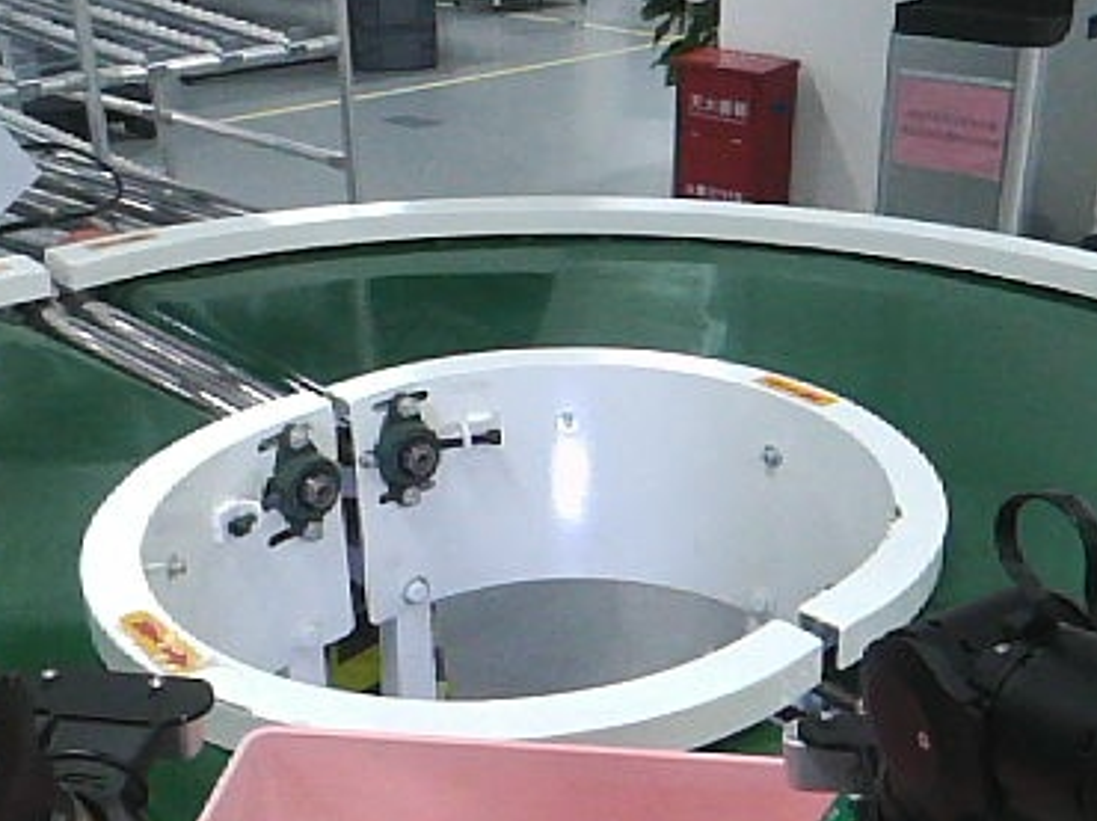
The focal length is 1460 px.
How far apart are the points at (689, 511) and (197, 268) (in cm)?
71.2
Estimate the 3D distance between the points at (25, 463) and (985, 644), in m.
1.037
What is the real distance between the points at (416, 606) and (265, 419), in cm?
25.5
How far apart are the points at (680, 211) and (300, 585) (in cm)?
77.9
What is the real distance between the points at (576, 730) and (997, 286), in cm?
103.6
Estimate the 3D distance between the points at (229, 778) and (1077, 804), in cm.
43.7
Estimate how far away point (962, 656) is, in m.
0.424
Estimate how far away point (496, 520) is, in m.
1.403
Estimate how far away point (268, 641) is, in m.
1.263
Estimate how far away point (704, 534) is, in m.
1.381
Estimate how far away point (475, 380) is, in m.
1.340
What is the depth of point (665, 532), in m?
1.402
